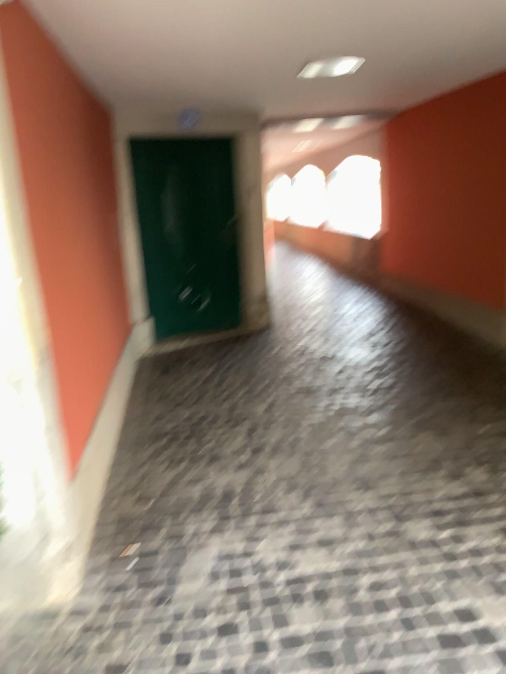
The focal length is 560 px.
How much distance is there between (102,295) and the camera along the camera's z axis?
12.1ft

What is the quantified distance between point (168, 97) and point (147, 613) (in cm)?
330

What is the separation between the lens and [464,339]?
488 centimetres

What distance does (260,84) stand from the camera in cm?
384

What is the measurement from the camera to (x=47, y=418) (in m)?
1.98

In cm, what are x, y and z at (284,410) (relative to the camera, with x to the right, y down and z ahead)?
(20, 49, 368)

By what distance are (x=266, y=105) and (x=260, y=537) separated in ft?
11.6

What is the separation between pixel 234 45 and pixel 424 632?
2800 mm

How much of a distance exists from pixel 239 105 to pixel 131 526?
11.0ft

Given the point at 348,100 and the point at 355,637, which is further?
the point at 348,100

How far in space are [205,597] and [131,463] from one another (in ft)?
3.88

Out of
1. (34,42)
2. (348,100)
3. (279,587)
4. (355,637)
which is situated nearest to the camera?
(355,637)

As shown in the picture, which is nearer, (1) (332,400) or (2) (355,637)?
(2) (355,637)

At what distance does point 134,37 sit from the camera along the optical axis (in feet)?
8.81

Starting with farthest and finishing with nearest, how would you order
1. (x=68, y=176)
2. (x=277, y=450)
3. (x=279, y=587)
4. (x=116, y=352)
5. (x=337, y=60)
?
(x=116, y=352)
(x=337, y=60)
(x=277, y=450)
(x=68, y=176)
(x=279, y=587)

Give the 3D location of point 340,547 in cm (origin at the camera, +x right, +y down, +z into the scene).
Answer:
(35, 86, 229)

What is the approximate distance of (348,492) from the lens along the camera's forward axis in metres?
2.68

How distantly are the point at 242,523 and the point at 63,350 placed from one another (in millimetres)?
1079

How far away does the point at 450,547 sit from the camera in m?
2.24

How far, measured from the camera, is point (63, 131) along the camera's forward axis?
2764mm

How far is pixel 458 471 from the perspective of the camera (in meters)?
2.79

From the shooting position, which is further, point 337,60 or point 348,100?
point 348,100

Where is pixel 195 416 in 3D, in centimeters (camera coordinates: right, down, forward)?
(-39, 53, 369)
